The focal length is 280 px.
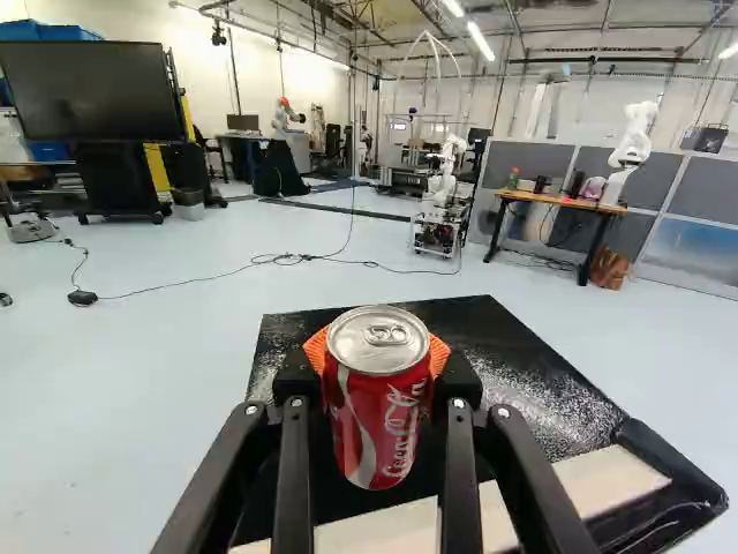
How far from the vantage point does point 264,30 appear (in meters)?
5.652

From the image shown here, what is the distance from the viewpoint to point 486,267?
9.424 ft

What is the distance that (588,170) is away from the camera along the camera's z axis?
104.38 inches

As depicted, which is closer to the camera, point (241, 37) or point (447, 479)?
point (447, 479)

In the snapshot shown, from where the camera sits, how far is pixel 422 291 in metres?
2.316

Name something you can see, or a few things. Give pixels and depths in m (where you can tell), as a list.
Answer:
- pale strip (605, 478): 0.275 m
- can (375, 421)
- desk (550, 200): 2.549 m
- floor cord (260, 261)

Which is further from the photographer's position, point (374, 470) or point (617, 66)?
point (617, 66)

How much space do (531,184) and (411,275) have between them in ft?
5.274

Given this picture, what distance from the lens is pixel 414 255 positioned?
3.007 m

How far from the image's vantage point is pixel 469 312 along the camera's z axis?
1.785ft

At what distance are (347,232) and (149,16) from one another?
17.048 ft

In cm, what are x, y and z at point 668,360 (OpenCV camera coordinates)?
(182.1, 43.7, 169.7)

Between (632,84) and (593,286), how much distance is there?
6.531 meters

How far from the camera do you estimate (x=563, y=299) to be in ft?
7.658

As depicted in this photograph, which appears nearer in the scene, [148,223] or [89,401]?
[89,401]

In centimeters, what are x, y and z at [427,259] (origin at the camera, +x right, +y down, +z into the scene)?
(50.7, -34.2, 297.2)

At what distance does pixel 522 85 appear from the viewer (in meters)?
6.485

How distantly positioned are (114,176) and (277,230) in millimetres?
1911
